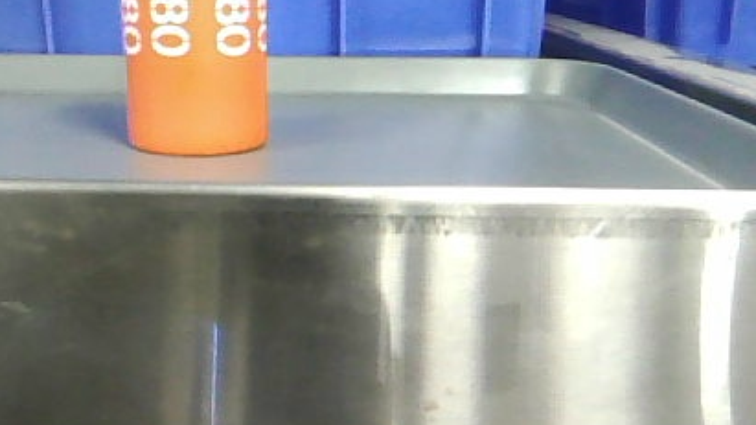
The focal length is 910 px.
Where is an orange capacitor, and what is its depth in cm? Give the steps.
Pixel: (190, 13)
Endpoints: (122, 15), (265, 15)
Size in the image = 265 - 122 = 143 px
True size ~ 4.4 cm
Depth = focal length * true size / size in the image = 910 * 4.4 / 143 = 28.0 cm
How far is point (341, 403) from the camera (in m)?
0.217
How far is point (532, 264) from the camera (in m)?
0.201
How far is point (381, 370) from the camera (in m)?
0.210
